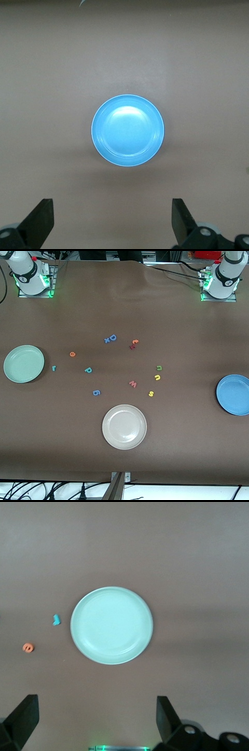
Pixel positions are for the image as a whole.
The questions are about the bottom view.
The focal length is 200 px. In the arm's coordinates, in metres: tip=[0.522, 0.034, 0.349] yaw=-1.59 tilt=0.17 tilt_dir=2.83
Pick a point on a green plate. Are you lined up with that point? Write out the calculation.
Green plate: pixel (112, 625)
Going straight down, the gripper lands at: (113, 612)
Error right in the picture ≈ -0.004 m
Error up in the picture ≈ -0.034 m
Picture right, in the arm's axes = (cos(yaw), sin(yaw)) = (cos(-1.59), sin(-1.59)) = (-0.019, -1.000)
Picture up, in the arm's axes = (-sin(yaw), cos(yaw)) = (1.000, -0.019)
Move = error right × picture right + error up × picture up = -0.004 × (-0.019, -1.000) + (-0.034) × (1.000, -0.019) = (-0.034, 0.005) m
Goal = tip + move = (0.522, 0.034) + (-0.034, 0.005) = (0.488, 0.039) m
Length of the move = √((-0.034)² + 0.005²) = 0.034 m
Lined up (within 0.02 m)? 0.034 ≥ 0.02, so no
